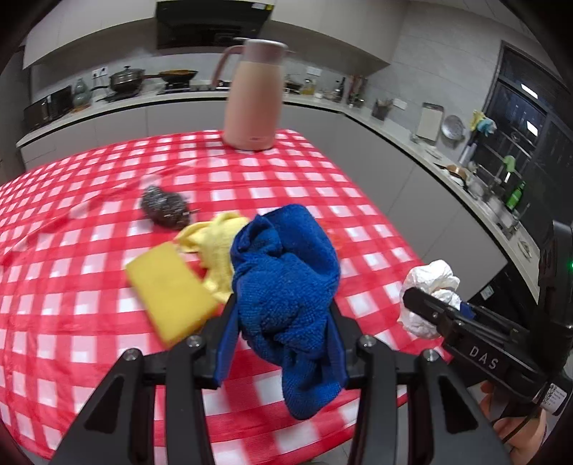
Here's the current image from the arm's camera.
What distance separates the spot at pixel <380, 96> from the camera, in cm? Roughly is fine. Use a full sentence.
From the lens, the spot at pixel <380, 96> is about 178 cm away.
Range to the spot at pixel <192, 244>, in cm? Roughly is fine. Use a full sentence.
The camera sees the spot at pixel <192, 244> at a depth of 24 cm.
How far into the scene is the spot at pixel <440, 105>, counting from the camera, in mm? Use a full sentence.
The camera is separated from the spot at pixel <440, 105> by 1226 mm.
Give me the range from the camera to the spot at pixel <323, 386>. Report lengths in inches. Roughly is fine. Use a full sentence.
The spot at pixel <323, 386> is at a depth of 4 in.
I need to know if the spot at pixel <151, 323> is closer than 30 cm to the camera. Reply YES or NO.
YES
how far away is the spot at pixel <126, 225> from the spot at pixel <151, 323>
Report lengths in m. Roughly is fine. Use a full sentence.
distance from the spot at pixel <151, 323> to the spot at pixel <126, 225> is roughly 0.15 m
